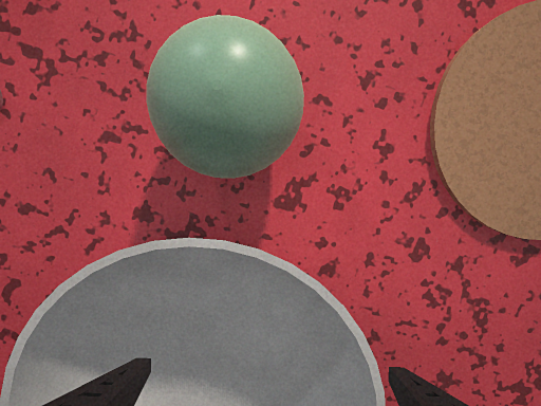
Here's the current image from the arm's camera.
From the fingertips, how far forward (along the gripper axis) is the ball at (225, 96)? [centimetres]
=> 0.6 cm
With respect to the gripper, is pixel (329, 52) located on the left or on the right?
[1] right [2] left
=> 1
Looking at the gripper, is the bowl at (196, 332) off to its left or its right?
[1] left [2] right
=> 1
